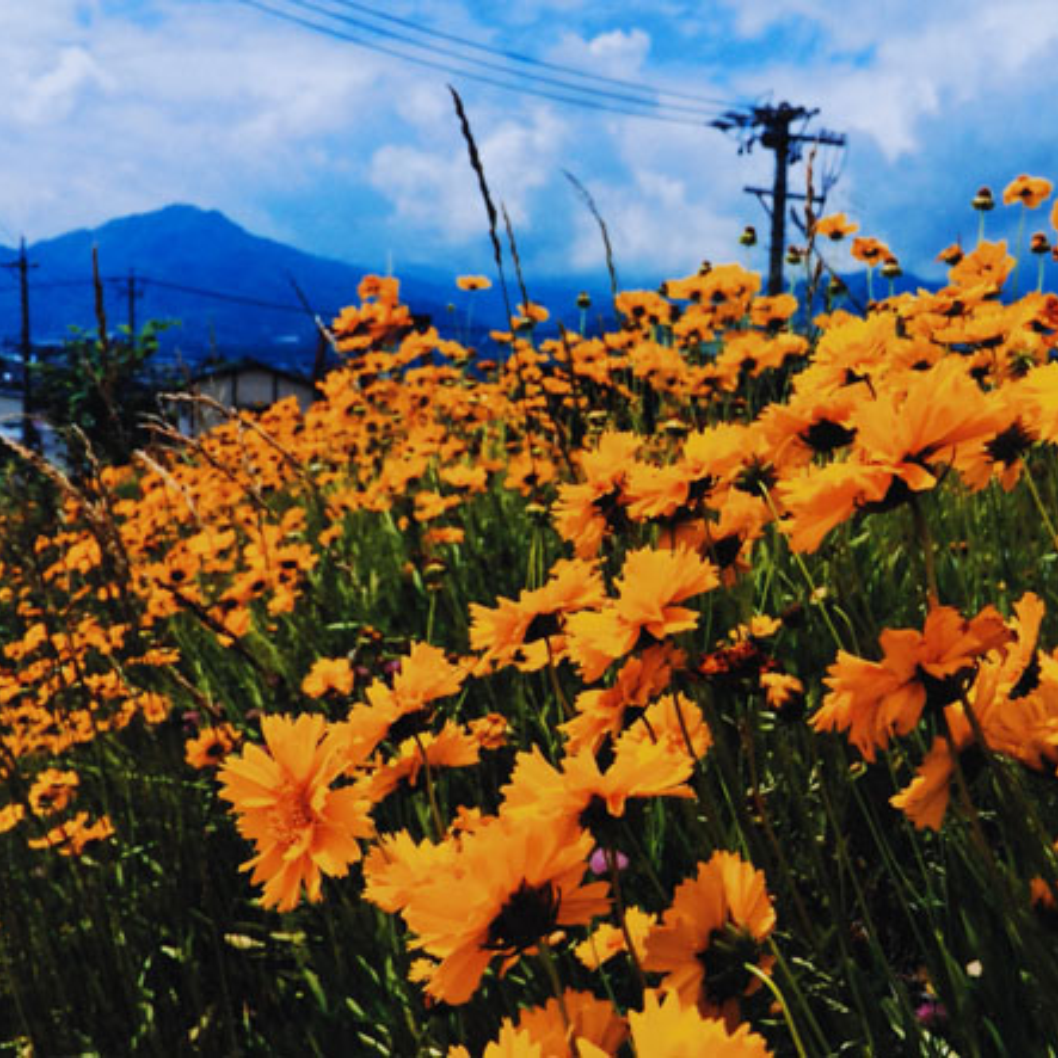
what length is the orange flower at <997, 720>
=> Estimated 6.5 centimeters.
I'd like to know the width of the yellow flower at <297, 808>.
=> 4.9 centimeters
